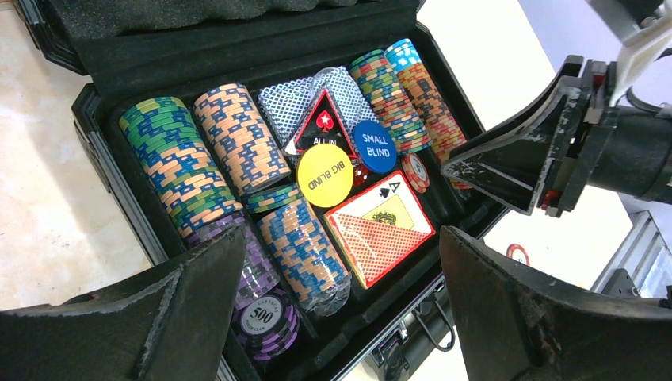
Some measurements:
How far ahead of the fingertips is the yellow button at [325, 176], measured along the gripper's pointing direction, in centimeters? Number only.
9.1

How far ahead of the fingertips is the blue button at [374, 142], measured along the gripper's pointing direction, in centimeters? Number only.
14.1

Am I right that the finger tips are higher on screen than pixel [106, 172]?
no

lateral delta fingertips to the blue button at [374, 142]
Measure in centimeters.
right 2.8

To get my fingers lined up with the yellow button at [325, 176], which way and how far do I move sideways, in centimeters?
left 1.2

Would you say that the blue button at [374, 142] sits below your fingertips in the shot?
no

